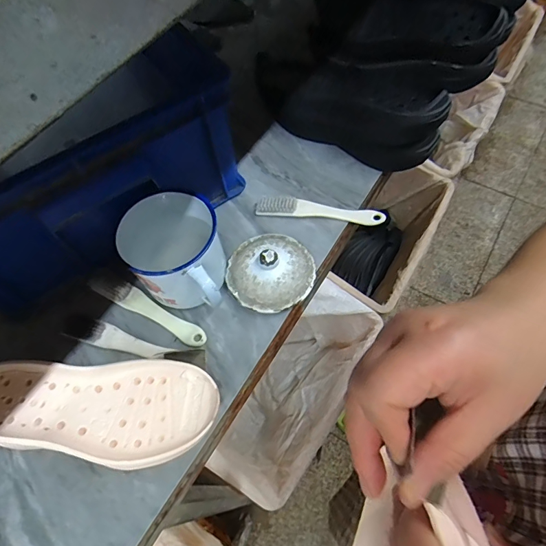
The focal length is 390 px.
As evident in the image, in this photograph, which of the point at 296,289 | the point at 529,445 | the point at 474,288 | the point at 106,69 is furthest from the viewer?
the point at 474,288

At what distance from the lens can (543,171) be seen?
1724 mm

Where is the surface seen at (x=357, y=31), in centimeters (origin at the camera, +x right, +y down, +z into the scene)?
(13.4, -38.2, 61.4)

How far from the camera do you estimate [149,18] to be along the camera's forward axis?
0.364 ft

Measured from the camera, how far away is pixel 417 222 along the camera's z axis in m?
1.188

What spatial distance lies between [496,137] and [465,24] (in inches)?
61.36

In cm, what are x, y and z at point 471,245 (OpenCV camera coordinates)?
(80.2, -11.0, 156.5)

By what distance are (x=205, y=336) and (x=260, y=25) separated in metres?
0.621

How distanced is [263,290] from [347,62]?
0.414 m

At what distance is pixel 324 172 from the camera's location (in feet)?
1.775

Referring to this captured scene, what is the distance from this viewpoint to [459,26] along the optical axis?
0.561 m

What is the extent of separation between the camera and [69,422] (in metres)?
0.377

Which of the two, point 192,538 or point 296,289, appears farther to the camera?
point 192,538

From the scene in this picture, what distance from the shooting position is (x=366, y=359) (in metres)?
0.186

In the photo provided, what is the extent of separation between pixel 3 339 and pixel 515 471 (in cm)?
50.6

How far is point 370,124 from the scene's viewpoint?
0.480 meters

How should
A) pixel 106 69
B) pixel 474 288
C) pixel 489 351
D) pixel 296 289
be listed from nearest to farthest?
pixel 106 69
pixel 489 351
pixel 296 289
pixel 474 288

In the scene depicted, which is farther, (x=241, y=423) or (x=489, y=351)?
(x=241, y=423)

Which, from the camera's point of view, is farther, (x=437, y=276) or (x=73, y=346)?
(x=437, y=276)

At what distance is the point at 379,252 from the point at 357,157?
2.328 feet

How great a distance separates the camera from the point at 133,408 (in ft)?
1.260

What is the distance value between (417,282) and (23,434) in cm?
136.9

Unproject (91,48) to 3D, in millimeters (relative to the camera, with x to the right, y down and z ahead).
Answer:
(-47, -58, 101)
